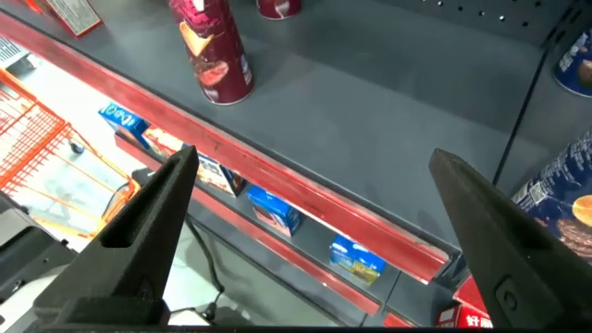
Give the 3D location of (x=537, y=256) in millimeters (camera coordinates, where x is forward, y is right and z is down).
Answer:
(75, 59, 22)

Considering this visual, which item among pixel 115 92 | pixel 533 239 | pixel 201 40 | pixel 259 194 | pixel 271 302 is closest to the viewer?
pixel 533 239

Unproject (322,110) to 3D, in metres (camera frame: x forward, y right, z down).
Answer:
(0.347, 0.029, -0.065)

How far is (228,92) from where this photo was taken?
1.140 ft

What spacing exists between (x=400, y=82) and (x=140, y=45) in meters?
0.363

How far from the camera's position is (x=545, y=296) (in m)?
0.068

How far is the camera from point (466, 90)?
344 millimetres

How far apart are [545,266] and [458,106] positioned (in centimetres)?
30.2

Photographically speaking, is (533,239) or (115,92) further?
(115,92)

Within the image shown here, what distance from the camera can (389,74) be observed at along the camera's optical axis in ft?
1.200

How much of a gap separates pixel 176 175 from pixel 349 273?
598 mm

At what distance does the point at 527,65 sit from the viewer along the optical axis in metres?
0.355

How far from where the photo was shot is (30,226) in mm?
406

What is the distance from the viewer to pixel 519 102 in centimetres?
33.0

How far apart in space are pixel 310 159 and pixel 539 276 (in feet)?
0.828

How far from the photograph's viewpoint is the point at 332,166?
31.1cm

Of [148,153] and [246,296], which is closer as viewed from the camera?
[148,153]

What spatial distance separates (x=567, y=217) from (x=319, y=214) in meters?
0.193

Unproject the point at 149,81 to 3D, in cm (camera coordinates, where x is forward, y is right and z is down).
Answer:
(39.5, -19.2, -11.2)

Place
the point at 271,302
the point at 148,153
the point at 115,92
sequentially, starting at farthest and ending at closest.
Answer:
the point at 271,302 > the point at 148,153 > the point at 115,92

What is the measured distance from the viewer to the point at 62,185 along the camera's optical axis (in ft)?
5.065

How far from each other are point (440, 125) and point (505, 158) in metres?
0.068

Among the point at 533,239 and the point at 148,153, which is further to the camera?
the point at 148,153
